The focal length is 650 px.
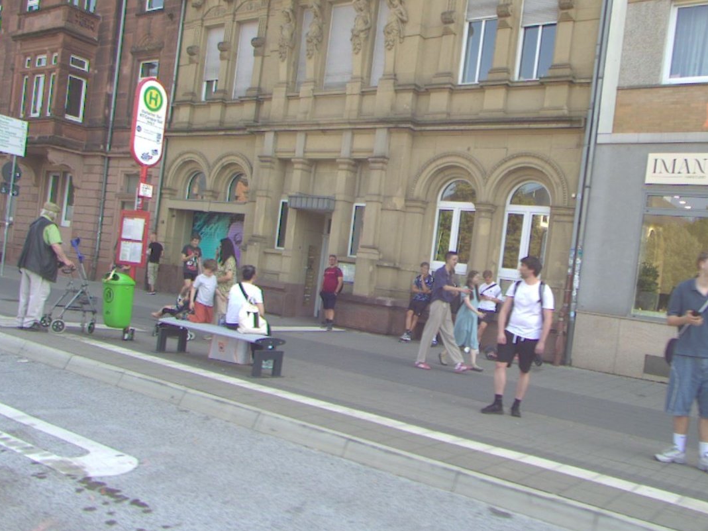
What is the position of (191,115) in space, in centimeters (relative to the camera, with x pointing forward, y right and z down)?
(2068, -484, -435)

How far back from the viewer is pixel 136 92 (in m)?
9.40

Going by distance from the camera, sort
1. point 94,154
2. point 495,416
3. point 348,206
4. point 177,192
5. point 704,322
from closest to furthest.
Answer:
1. point 704,322
2. point 495,416
3. point 348,206
4. point 177,192
5. point 94,154

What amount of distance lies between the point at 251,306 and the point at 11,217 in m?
23.2

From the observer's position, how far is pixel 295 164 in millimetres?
17238

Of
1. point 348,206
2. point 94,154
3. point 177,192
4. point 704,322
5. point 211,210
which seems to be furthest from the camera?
point 94,154

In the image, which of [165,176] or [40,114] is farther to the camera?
[40,114]

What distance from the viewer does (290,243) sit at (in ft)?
56.4

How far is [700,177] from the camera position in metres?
11.4

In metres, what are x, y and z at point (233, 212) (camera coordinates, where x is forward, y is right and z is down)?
(19.12, -3.36, -1.44)

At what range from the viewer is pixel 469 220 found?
17974 millimetres

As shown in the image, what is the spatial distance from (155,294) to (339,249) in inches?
264

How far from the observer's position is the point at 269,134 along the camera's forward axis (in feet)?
58.6

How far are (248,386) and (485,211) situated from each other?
28.0 ft

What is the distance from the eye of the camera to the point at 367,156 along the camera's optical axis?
15.9m

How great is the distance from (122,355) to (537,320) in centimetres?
491

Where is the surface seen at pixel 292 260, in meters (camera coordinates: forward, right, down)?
(17.14, -1.55, -0.10)

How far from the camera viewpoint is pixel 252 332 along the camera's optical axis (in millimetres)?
7953

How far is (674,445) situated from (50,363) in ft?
22.0

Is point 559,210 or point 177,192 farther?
point 177,192

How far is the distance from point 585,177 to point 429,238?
396cm

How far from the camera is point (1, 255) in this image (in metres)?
27.3

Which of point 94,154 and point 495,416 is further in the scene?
point 94,154
